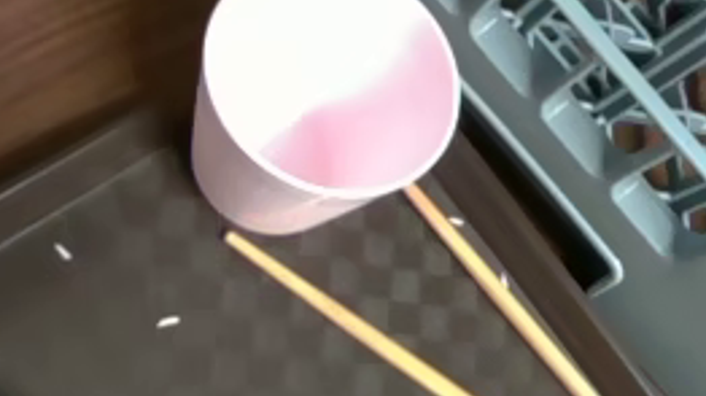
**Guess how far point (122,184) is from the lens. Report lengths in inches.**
12.4

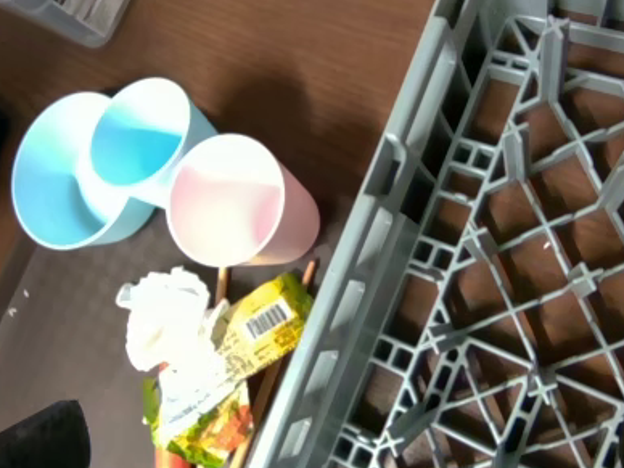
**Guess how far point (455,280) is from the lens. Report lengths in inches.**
12.7

